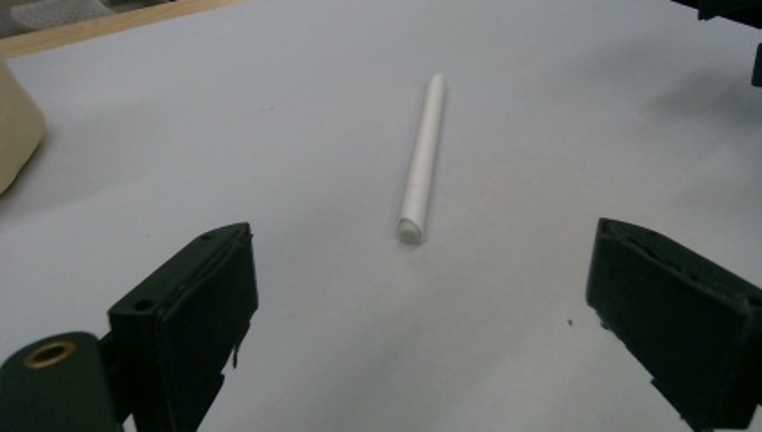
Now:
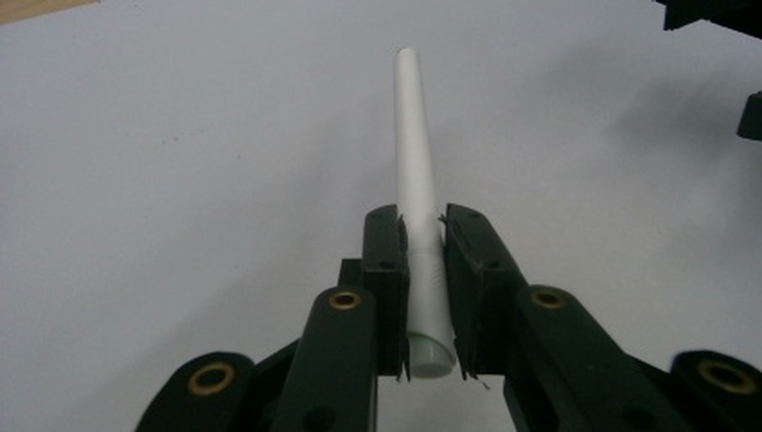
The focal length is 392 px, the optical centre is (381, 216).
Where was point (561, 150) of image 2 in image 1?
[596, 120]
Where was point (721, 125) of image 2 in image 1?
[760, 105]
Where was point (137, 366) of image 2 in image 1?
hidden
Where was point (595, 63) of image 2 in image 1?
[636, 53]
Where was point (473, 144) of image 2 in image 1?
[516, 113]
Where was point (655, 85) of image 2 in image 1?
[694, 71]
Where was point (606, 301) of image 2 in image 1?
hidden
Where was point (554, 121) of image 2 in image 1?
[592, 98]
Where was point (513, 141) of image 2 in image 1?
[552, 112]
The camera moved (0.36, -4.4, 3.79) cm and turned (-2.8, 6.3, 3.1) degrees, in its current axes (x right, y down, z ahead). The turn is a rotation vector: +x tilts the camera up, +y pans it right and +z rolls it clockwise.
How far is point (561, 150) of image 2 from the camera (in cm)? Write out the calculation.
Match in image 1: (596, 120)
Lens distortion: small
With the camera's turn undone = (596, 120) rotated by (2.8, -6.3, -3.1) degrees = (540, 95)
Disparity in y = 95 − 150 = -55 px
Pixels from centre = 95 − 216 = -121 px
Depth = (focal length × move down − pixels from centre × move ahead) / disparity = (392 × (-4.4) − (-121) × 3.79) / (-55) = (-1724.8 − (-458.59)) / (-55) = -1266.21 / (-55) = 23.0 cm
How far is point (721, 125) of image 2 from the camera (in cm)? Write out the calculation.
Match in image 1: (760, 105)
Lens distortion: small
With the camera's turn undone = (760, 105) rotated by (2.8, -6.3, -3.1) degrees = (683, 77)
Disparity in y = 77 − 125 = -48 px
Pixels from centre = 77 − 216 = -139 px
Depth = (focal length × move down − pixels from centre × move ahead) / disparity = (392 × (-4.4) − (-139) × 3.79) / (-48) = (-1724.8 − (-526.81)) / (-48) = -1197.99 / (-48) = 25.0 cm
